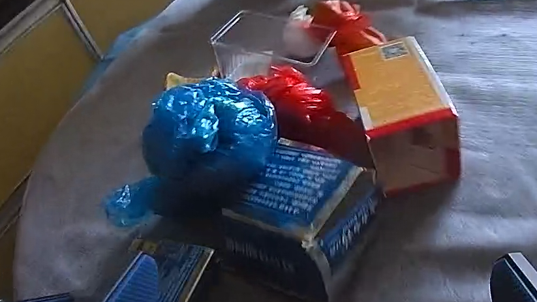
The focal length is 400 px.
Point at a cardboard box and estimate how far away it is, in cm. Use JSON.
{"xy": [410, 121], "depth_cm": 19.1}
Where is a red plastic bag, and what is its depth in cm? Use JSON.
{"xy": [308, 115], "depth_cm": 22.9}
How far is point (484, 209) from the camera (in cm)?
19.6
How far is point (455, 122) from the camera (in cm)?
18.9
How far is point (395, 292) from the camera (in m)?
0.18
